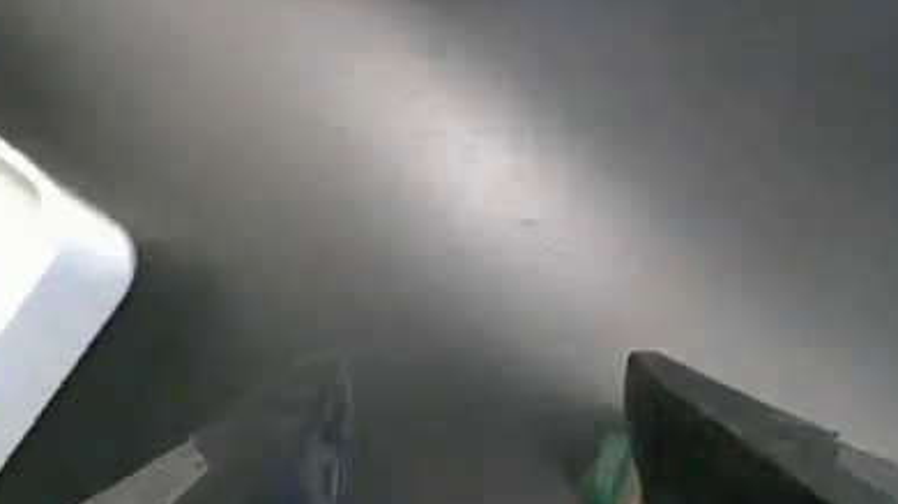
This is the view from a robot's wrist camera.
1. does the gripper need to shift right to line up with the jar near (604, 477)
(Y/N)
Y
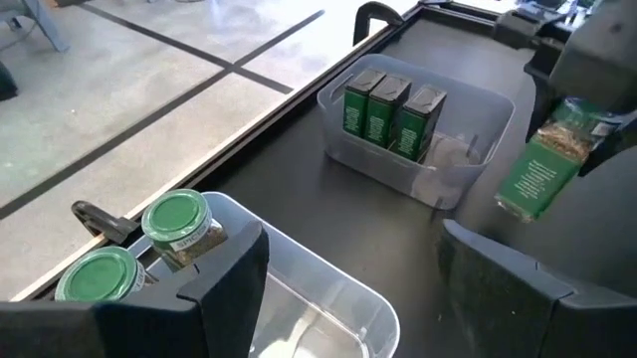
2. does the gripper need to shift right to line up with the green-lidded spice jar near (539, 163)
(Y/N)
Y
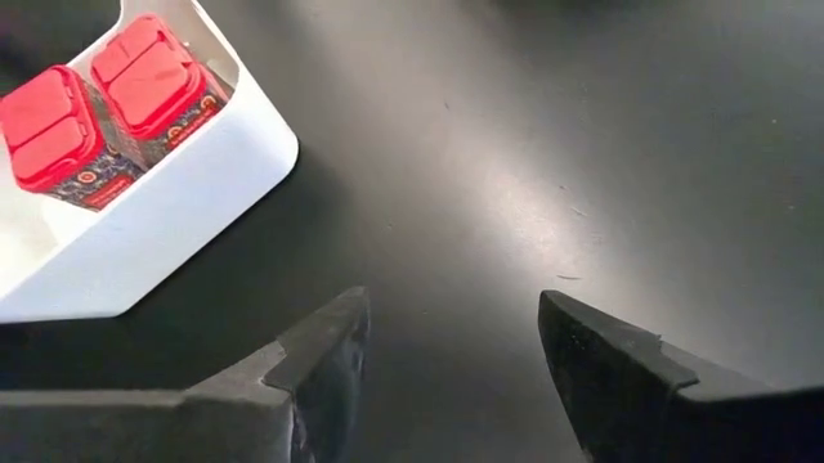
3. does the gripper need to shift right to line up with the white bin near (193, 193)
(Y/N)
N
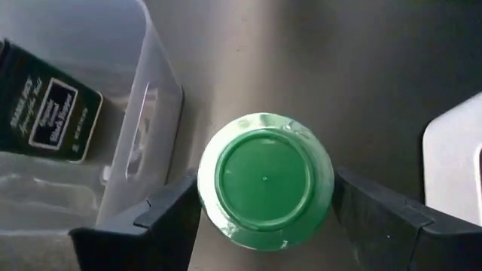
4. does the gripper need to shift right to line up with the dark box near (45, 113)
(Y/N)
N
